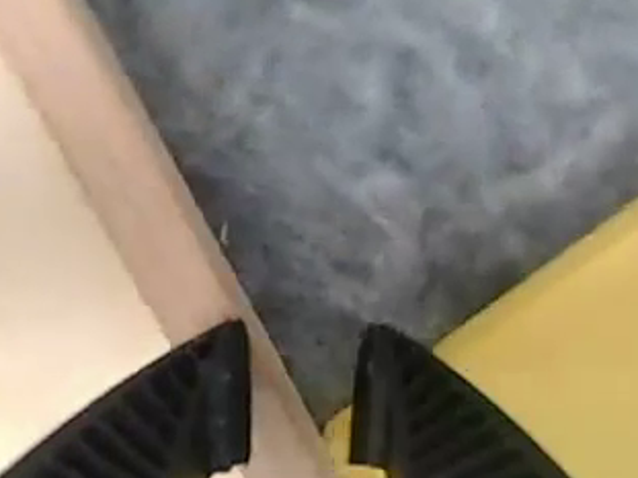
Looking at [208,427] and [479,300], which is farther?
[479,300]

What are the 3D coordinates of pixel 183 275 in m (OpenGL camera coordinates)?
(-0.017, -0.005, -0.118)

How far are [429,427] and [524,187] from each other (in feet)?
0.12

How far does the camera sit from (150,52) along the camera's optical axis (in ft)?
0.39

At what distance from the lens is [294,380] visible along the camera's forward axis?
13.6 cm

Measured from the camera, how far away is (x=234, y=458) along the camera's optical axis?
11.3 cm

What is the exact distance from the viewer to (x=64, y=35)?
0.11m

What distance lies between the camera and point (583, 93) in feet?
0.40

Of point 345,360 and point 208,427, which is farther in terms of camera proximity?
point 345,360

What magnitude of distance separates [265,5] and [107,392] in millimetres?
51

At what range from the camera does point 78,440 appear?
0.333 feet

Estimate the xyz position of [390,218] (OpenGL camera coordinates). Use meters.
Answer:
(0.010, 0.003, -0.127)

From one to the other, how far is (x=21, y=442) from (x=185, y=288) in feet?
0.13

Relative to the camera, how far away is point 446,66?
121 millimetres

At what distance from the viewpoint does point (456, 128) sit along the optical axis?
0.12 metres

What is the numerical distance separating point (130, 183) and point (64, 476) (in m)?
0.04

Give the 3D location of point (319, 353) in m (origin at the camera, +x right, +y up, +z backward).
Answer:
(0.000, -0.017, -0.135)

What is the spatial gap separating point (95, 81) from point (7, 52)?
0.01 metres

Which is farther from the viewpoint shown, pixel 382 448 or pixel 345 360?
pixel 345 360

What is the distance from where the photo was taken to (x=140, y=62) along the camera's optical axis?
119mm

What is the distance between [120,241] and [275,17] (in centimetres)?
3.5
